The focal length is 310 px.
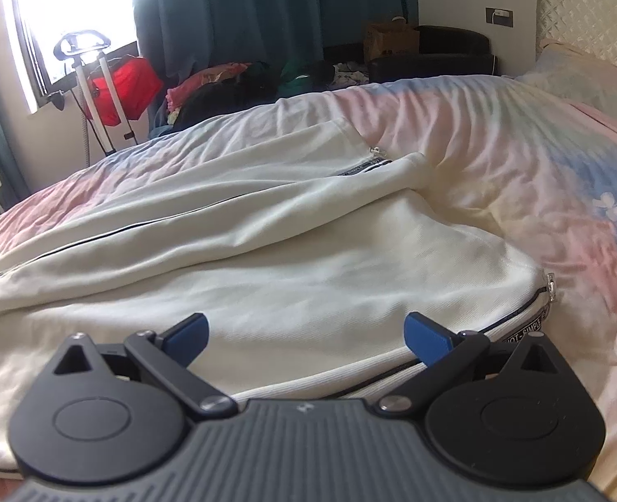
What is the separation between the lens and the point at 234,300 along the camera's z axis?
0.823 ft

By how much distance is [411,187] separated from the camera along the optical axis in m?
0.31

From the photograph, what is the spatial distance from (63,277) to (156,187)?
0.20m

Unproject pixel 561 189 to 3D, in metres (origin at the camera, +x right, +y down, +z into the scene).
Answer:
(0.354, -0.083, 0.312)

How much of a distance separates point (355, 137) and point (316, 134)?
2.39 inches

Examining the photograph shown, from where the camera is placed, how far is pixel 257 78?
40.39 inches

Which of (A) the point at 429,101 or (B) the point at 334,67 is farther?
(B) the point at 334,67

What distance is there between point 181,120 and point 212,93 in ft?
0.53

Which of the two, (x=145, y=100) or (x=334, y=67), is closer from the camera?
(x=145, y=100)

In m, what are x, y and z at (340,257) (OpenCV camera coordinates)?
(0.029, 0.006, 0.276)

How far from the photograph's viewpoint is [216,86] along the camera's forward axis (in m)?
0.95

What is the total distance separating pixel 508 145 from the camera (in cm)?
40.0

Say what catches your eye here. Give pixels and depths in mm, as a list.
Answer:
- trousers [261, 255]: 292 mm

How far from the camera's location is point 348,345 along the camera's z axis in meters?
0.21

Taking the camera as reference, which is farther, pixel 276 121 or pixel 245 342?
pixel 276 121

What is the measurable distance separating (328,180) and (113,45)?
1.69m

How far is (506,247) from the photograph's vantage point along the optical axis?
0.755 feet

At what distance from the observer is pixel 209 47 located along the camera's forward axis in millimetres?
1195
